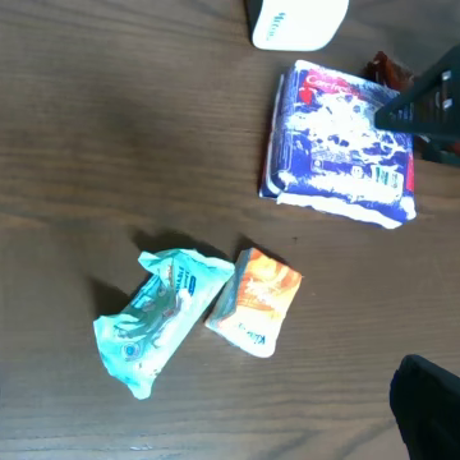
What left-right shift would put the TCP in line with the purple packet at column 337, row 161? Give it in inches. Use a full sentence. Lining my fingers up with the purple packet at column 337, row 161 takes a sideways move of 4.7 in to the right.
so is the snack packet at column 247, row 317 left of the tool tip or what no
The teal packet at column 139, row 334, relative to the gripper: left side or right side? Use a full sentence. In this image, the teal packet at column 139, row 334 sits on the gripper's left.
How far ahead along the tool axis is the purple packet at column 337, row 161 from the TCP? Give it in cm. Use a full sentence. Along where the gripper points, the separation between its tips and the purple packet at column 337, row 161 is 26.1 cm.
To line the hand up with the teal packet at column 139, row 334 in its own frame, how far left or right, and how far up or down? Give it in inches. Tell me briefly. Shift 1.5 in to the left and 4.9 in down.
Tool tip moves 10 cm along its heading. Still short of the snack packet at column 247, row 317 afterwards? yes
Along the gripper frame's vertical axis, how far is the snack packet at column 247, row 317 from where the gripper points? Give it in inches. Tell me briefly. Shift 5.0 in down.
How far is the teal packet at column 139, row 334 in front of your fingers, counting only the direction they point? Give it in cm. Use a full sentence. The teal packet at column 139, row 334 lies ahead of the gripper tips, along the gripper axis, by 16.2 cm.
